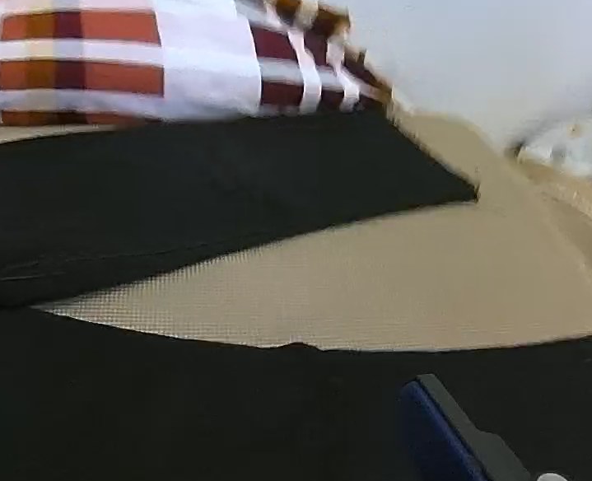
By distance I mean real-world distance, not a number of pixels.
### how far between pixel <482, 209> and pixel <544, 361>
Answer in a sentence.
The 3D distance between pixel <482, 209> and pixel <544, 361> comes to 7.7 inches.

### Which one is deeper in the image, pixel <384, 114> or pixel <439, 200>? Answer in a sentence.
Of pixel <439, 200> and pixel <384, 114>, the one farther from the camera is pixel <384, 114>.

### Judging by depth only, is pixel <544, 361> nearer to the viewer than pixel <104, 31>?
yep

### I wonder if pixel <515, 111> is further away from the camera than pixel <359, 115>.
yep

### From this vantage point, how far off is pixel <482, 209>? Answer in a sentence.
Pixel <482, 209> is at a depth of 19.9 inches.

